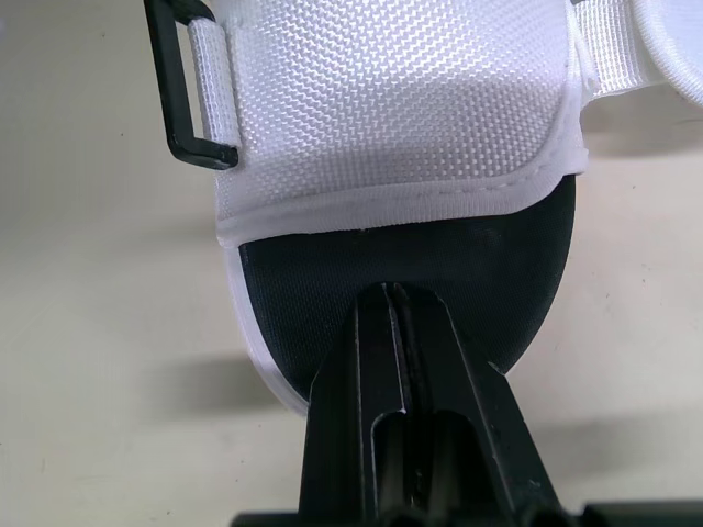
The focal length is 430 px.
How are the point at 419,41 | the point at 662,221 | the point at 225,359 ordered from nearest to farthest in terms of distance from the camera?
1. the point at 419,41
2. the point at 225,359
3. the point at 662,221

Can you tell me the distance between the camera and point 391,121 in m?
0.087

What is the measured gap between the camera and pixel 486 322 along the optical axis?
4.02 inches

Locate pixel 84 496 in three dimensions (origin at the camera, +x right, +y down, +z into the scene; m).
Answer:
(-0.064, 0.055, 0.100)

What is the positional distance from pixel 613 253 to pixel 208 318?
0.389ft

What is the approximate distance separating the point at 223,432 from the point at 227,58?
8.8cm

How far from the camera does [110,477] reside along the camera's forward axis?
101 millimetres

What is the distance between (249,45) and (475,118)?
0.051 metres

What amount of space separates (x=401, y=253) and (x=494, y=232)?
0.024 m

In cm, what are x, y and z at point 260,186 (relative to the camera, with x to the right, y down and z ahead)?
(-2.0, -1.7, 9.2)

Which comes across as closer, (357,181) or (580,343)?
(357,181)

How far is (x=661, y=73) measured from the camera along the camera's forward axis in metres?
0.105

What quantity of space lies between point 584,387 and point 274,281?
0.289ft

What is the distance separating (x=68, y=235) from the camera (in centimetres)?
11.4

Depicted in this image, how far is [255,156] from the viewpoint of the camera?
9.2 cm

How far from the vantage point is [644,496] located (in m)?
0.112

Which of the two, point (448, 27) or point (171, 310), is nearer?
point (448, 27)

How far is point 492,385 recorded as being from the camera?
2.56 inches

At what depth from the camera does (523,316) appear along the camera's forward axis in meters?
0.106

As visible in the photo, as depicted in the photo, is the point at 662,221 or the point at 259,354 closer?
the point at 259,354

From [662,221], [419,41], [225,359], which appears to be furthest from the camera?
[662,221]

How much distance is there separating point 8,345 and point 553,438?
14.1 cm

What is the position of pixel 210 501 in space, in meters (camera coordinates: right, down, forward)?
(-0.035, 0.057, 0.102)
